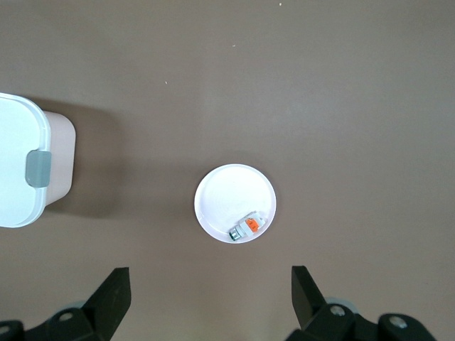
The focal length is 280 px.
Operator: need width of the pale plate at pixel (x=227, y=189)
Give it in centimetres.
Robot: 18.6 centimetres.
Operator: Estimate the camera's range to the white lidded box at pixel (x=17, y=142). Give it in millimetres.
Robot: 473 millimetres.
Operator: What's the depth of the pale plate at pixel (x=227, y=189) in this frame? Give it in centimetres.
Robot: 62.7 centimetres.
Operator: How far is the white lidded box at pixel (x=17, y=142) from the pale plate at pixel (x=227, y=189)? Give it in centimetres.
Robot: 40.6 centimetres.
